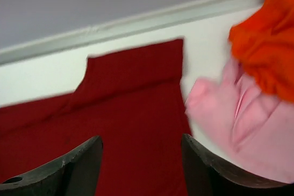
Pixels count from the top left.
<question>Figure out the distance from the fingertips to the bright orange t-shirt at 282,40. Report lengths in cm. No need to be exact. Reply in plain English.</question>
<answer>From the fingertips, the distance to the bright orange t-shirt at 282,40 comes to 21 centimeters.</answer>
